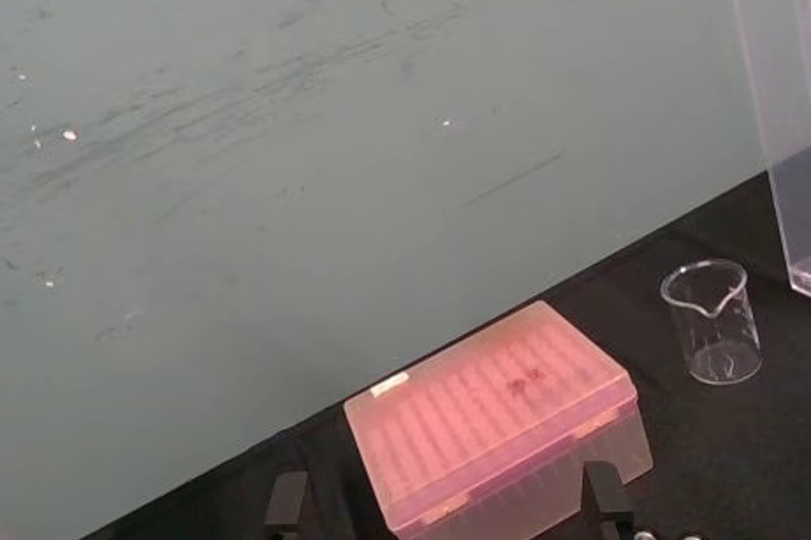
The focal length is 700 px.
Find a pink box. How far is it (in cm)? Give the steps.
Position in the image: (496, 430)
Edge pixels: (379, 504), (625, 370)
Apparent size = sqrt((625 - 379)**2 + (504 - 370)**2) = 280 px
Physical size ~ 11.7 cm
Distance from the camera = focal length * physical size / apparent size = 700 * 11.7 / 280 = 29.2 cm
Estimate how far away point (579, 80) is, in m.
0.699
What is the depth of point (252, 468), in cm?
45.0
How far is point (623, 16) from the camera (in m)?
0.693
